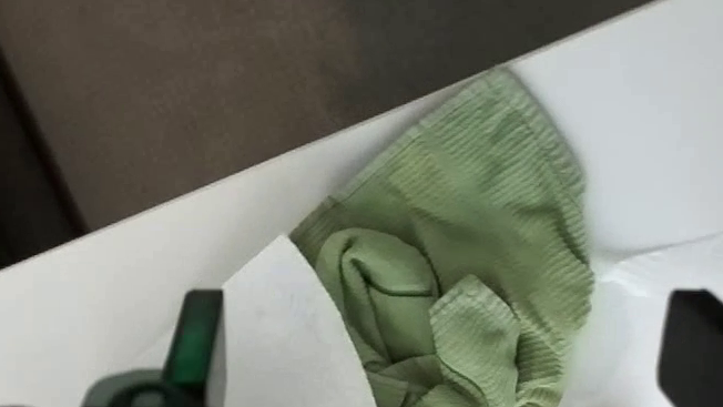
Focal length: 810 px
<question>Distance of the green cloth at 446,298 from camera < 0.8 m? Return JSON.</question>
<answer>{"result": true}</answer>
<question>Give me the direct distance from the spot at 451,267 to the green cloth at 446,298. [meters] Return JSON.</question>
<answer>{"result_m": 0.032}</answer>
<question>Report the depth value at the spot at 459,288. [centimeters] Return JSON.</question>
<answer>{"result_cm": 55.2}</answer>
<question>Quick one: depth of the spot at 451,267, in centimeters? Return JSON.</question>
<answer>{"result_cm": 57.9}</answer>
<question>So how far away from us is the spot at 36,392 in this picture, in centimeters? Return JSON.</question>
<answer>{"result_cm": 78.2}</answer>
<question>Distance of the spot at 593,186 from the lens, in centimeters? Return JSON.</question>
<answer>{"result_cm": 55.7}</answer>
